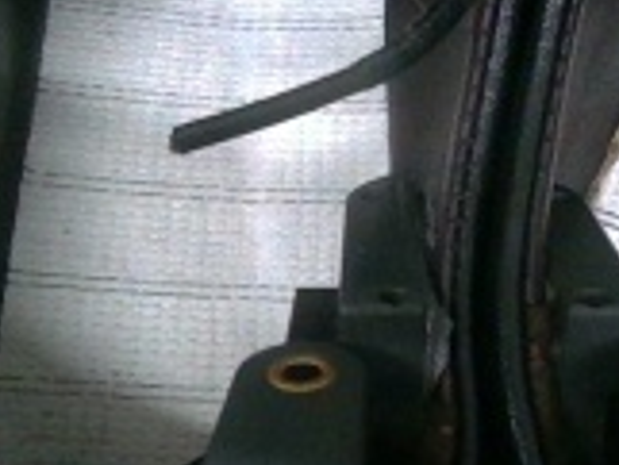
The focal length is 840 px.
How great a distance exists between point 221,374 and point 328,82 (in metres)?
0.06

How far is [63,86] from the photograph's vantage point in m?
0.16

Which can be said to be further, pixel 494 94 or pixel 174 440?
pixel 174 440

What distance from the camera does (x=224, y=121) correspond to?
0.16 m

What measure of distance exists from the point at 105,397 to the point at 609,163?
9.8cm

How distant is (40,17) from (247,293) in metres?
0.07

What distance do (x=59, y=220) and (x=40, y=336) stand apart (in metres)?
0.02

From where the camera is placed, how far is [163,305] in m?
0.15

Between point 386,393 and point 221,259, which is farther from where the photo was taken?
point 221,259

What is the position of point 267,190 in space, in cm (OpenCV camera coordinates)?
(-0.8, -0.8, 15.7)

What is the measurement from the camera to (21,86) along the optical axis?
0.15m

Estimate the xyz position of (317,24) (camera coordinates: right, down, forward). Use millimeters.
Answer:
(2, -40, 162)

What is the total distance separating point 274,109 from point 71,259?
1.82 inches

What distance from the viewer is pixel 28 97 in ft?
0.52

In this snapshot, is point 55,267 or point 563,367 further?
point 55,267

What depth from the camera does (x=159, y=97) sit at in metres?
0.16

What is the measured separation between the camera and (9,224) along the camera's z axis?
0.15 m

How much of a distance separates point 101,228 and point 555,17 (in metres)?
0.10

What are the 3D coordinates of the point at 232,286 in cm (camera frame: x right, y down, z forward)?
(-1.3, 1.0, 15.3)

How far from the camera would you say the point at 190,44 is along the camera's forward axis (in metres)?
0.16

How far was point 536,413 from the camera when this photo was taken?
0.234ft
